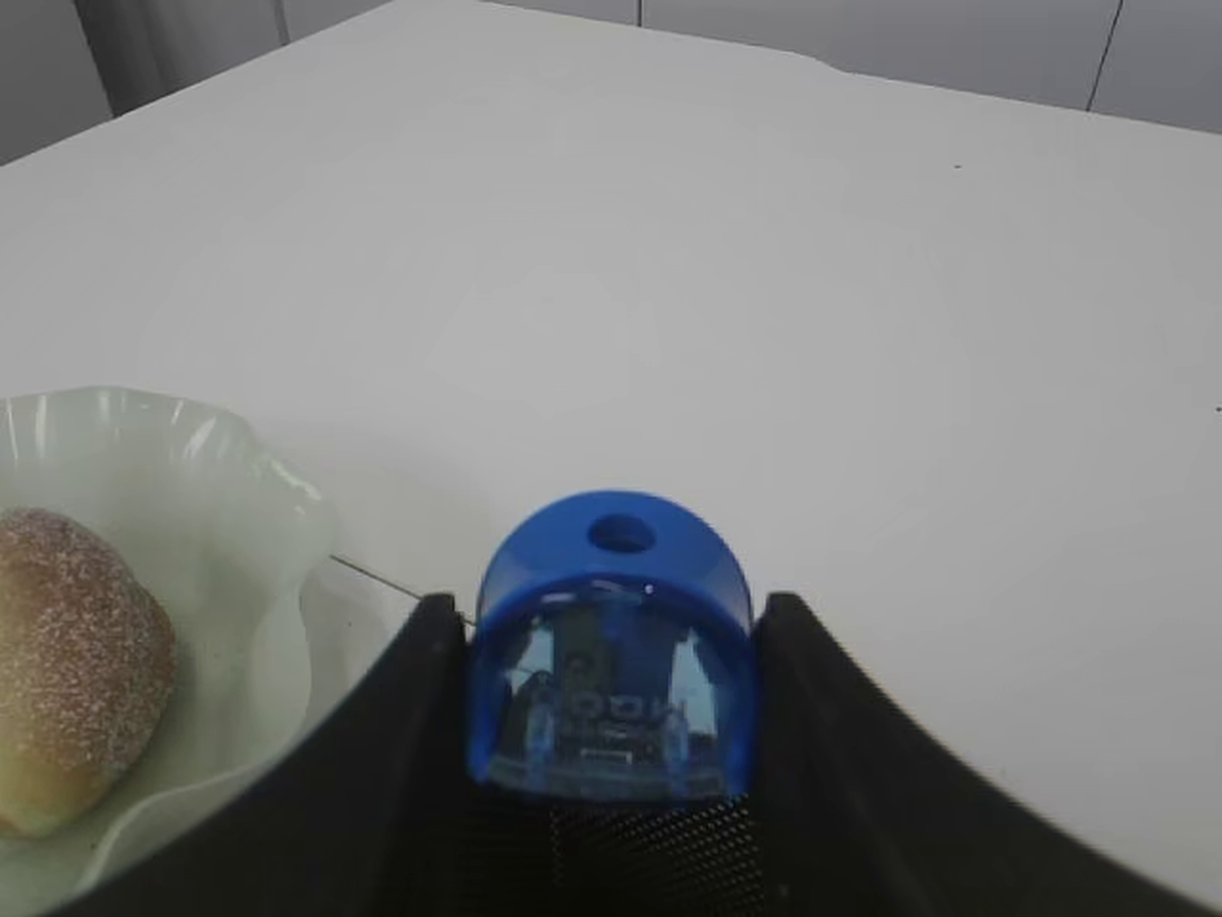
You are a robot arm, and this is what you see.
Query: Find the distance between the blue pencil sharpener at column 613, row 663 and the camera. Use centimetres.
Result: About 10.5 centimetres.
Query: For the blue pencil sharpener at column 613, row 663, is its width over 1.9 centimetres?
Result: Yes
